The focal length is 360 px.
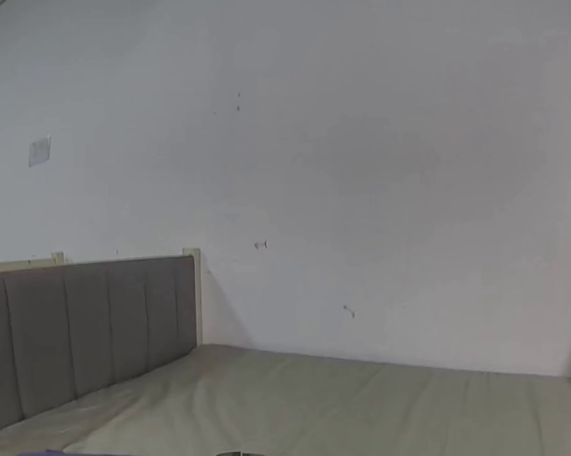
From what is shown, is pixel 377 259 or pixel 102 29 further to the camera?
pixel 102 29

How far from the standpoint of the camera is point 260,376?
0.970 meters

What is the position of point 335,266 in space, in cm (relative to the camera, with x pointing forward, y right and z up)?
(123.2, 17.3, -12.9)

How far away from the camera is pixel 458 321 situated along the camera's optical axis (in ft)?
3.556

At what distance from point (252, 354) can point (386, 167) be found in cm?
78.6

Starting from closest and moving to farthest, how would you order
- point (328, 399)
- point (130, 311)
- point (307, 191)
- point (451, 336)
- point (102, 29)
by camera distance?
point (328, 399) → point (130, 311) → point (451, 336) → point (307, 191) → point (102, 29)

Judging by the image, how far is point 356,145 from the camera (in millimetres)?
1231

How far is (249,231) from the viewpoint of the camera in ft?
4.409

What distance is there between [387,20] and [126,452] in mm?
1527

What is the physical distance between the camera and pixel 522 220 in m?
1.035

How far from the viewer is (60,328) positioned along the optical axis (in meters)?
0.728

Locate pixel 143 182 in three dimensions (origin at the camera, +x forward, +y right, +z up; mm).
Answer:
(1519, -615, 217)

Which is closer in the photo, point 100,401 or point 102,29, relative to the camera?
point 100,401

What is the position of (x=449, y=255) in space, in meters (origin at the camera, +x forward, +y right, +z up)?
(1.111, 0.534, -0.069)

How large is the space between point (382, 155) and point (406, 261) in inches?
14.14

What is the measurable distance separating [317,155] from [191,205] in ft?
1.763

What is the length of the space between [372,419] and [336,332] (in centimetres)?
51.0

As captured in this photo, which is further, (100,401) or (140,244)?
(140,244)

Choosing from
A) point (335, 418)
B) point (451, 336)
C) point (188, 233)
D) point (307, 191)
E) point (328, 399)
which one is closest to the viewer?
point (335, 418)

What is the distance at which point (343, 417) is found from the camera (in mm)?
719

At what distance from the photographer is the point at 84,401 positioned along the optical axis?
28.38 inches

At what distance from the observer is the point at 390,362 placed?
45.23 inches

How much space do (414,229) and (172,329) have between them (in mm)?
883
